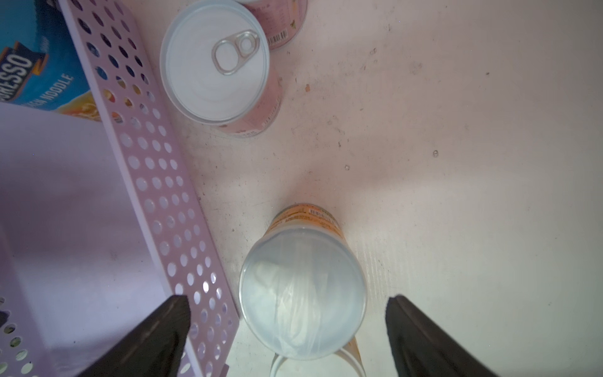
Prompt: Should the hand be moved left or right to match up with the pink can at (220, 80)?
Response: Left.

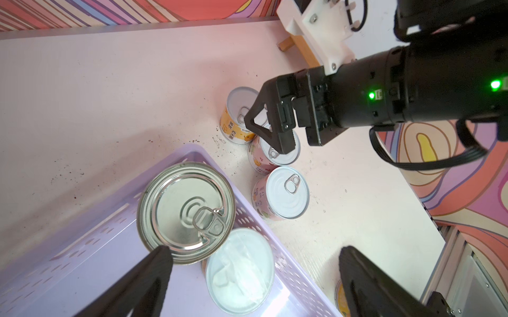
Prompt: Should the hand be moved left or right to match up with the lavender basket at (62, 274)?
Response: Left.

